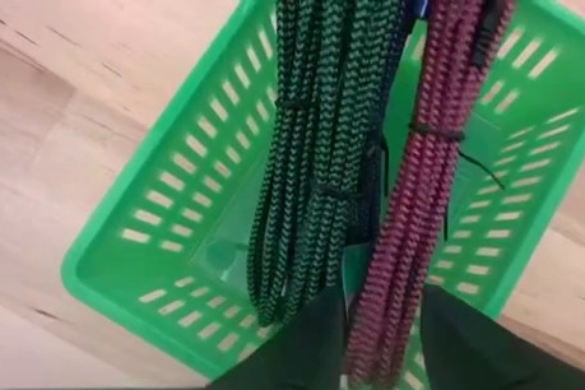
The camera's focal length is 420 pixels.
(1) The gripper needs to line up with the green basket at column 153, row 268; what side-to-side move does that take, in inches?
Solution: left by 3.0 in
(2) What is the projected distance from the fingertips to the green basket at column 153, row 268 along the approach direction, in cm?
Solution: 3.3 cm
